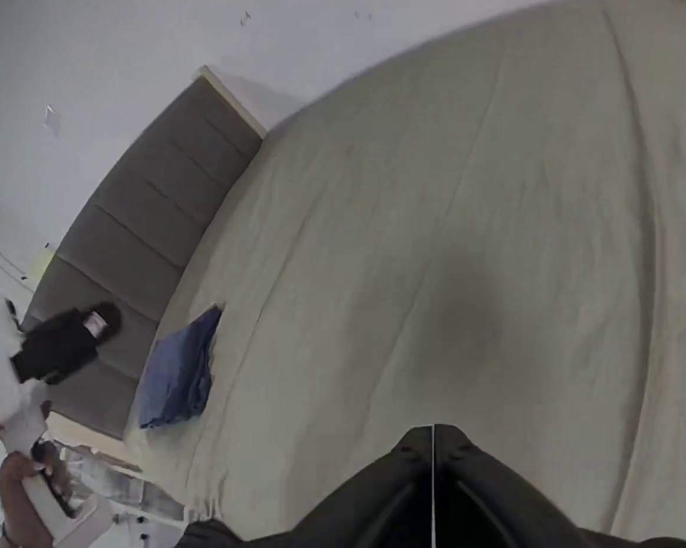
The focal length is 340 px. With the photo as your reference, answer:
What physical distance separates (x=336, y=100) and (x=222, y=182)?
453mm

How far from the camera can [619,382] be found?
17.0cm

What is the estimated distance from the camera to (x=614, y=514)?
0.416 feet

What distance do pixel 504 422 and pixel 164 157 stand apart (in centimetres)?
108.4

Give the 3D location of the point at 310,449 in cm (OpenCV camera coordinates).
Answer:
(-4.2, 18.2, 32.2)

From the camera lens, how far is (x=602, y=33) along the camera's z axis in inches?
15.23

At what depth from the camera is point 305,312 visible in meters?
0.44

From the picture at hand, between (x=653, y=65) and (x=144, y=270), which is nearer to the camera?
(x=653, y=65)

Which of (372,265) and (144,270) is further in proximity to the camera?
(144,270)

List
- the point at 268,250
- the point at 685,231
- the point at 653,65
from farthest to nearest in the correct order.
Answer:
the point at 268,250
the point at 653,65
the point at 685,231

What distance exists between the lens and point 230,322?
1.855 feet

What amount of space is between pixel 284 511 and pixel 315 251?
0.35 meters

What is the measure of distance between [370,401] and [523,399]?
0.14 m

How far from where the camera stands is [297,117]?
1.09 m

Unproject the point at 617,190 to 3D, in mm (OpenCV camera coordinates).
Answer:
(260, -89, 242)

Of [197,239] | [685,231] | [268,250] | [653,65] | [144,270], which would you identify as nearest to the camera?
[685,231]

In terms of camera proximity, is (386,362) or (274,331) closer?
(386,362)

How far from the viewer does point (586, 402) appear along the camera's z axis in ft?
0.59

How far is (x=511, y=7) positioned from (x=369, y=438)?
1.06 m

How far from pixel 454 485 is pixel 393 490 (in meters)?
0.02

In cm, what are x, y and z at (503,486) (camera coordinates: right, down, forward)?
(3.5, 5.0, 6.1)

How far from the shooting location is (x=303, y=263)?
0.51 meters

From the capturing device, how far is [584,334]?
20.6 centimetres
